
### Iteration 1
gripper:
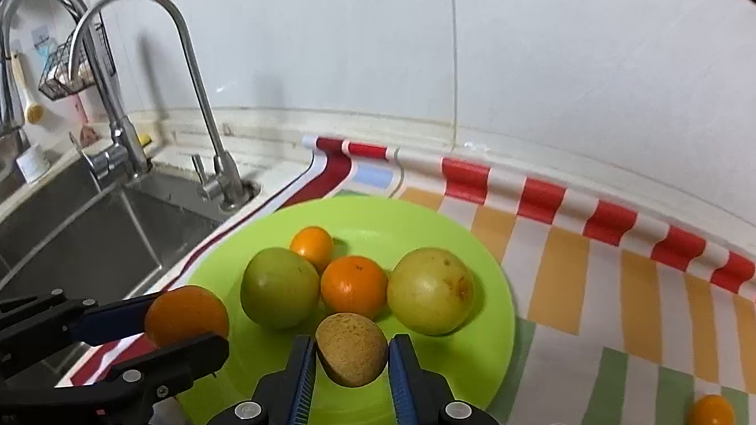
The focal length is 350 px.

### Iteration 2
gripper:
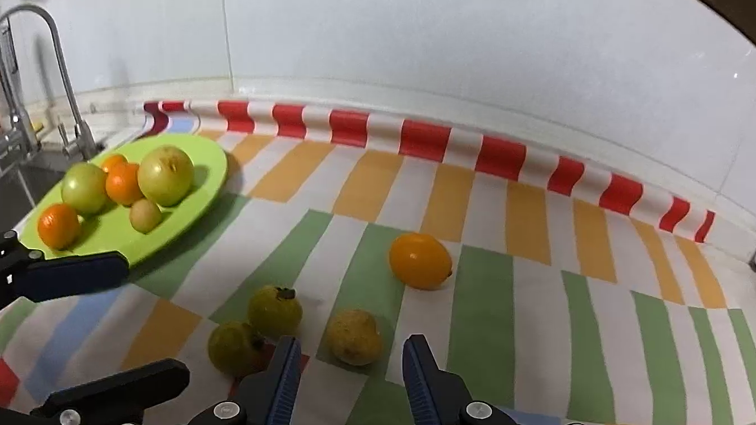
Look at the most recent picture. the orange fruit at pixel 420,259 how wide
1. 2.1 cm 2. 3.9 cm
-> 2.

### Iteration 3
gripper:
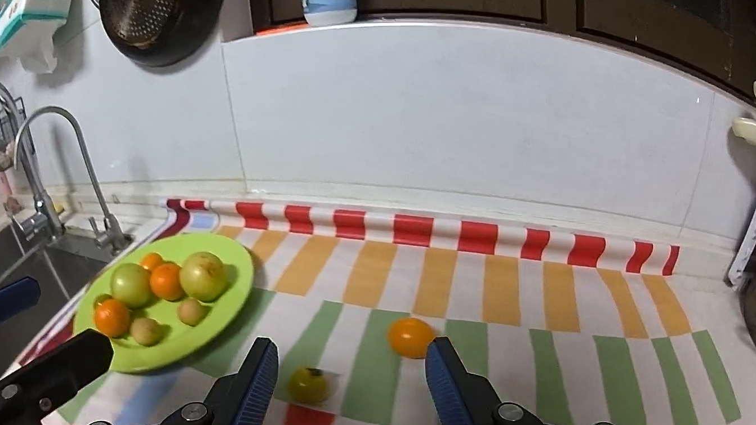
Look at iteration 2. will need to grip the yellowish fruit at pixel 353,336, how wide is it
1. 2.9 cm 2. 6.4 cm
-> 1.
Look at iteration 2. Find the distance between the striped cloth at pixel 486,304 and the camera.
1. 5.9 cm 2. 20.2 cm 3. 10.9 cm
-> 2.
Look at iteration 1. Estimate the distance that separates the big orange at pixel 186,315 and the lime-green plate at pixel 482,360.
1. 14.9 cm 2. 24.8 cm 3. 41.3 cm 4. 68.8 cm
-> 1.
